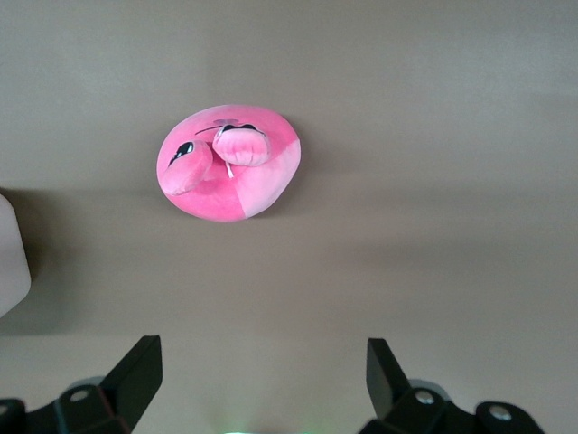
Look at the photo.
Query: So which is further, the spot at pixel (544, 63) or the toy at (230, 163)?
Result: The spot at pixel (544, 63) sits farther back.
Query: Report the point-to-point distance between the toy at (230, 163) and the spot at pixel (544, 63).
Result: The distance is about 46.3cm.
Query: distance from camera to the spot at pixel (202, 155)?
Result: 32.9cm from the camera.
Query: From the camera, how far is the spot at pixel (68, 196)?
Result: It's roughly 53.4cm from the lens.
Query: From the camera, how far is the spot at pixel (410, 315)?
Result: Looks like 59.3cm.
